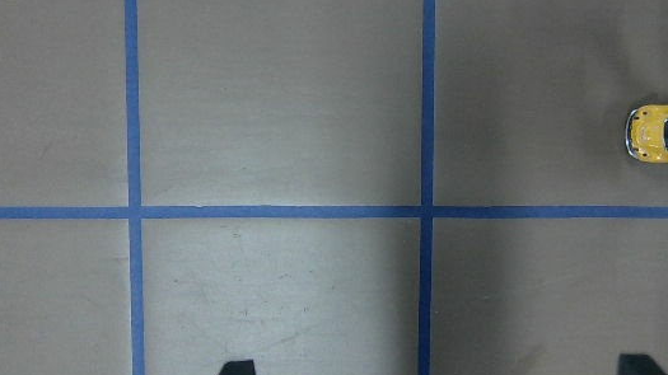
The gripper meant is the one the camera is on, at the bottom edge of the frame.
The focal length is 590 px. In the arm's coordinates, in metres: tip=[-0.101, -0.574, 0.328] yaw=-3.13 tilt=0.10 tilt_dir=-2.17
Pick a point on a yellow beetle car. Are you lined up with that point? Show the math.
Yellow beetle car: at (658, 127)
Spot straight below the gripper: (382, 217)
Offset right in the picture: about 0.210 m
Offset up in the picture: about 0.070 m
Picture right, in the arm's axes = (cos(yaw), sin(yaw)) = (cos(-3.13), sin(-3.13)) = (-1.000, -0.012)
Picture up, in the arm's axes = (-sin(yaw), cos(yaw)) = (0.012, -1.000)
Move = offset right * picture right + offset up * picture up = 0.210 * (-1.000, -0.012) + 0.070 * (0.012, -1.000) = (-0.209, -0.073) m
New position = tip + move = (-0.101, -0.574) + (-0.209, -0.073) = (-0.310, -0.647) m
Distance to move = sqrt((-0.209)^2 + (-0.073)^2) = 0.221 m
Lined up (within 0.02 m)? 0.221 >= 0.02, so no
